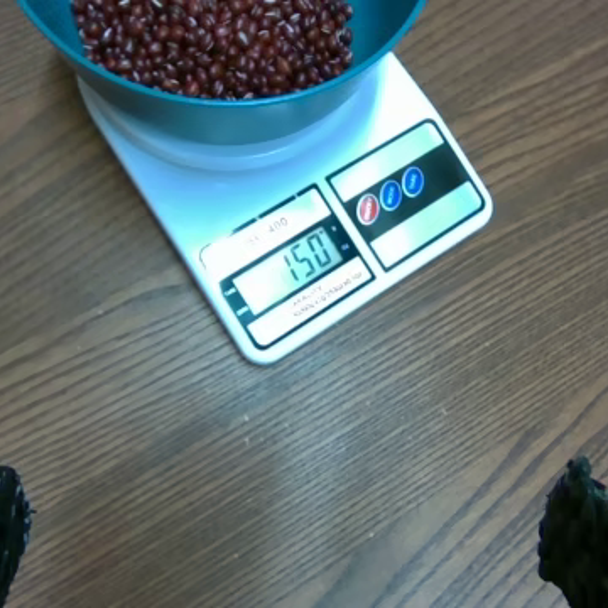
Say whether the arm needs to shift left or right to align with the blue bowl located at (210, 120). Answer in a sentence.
With the gripper as reference, the blue bowl located at (210, 120) sits to the left.
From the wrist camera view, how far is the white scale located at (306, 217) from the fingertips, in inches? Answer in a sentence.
The Euclidean distance from the gripper fingertips to the white scale located at (306, 217) is 7.4 in.
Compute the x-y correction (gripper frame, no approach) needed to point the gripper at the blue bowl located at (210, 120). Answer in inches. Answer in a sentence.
Aligning the claw with the blue bowl located at (210, 120) in the gripper's frame takes 1.2 in to the left and 1.7 in up.
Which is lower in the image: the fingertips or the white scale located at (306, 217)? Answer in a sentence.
The fingertips are lower in the image.
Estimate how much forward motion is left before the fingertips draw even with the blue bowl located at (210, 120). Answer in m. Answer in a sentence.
The remaining forward travel before the fingers are even with the blue bowl located at (210, 120) is 0.142 m.
